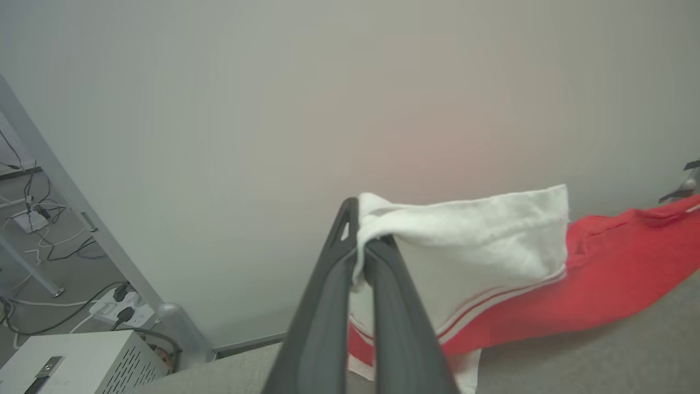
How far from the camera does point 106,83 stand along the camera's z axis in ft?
0.921

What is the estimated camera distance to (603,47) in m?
0.355

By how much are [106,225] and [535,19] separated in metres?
0.638

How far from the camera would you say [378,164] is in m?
0.385

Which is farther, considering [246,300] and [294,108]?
[246,300]

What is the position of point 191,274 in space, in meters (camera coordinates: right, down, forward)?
(-0.262, 0.145, 0.433)

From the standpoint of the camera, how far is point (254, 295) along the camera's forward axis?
18.77 inches

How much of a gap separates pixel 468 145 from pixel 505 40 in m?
0.141

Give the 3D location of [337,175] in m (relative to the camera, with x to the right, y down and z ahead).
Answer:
(-0.018, -0.016, 0.383)

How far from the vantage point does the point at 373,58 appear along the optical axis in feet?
1.028

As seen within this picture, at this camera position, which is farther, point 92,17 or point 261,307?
point 261,307

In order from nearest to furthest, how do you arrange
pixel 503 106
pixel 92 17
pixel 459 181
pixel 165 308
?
pixel 92 17 → pixel 503 106 → pixel 459 181 → pixel 165 308

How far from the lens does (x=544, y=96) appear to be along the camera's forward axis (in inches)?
14.78

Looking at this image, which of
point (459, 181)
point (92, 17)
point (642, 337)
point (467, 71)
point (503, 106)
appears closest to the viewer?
point (642, 337)

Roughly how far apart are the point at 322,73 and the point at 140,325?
86.0 centimetres

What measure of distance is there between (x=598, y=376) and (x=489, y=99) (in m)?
0.320

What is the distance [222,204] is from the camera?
1.239 feet

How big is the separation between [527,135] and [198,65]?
0.457 m

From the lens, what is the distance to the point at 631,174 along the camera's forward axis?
1.544ft

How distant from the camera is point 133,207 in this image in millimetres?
358

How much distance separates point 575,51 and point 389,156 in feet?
0.949

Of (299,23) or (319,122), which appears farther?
(319,122)

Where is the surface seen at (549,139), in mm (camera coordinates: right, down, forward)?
(316, -75, 415)
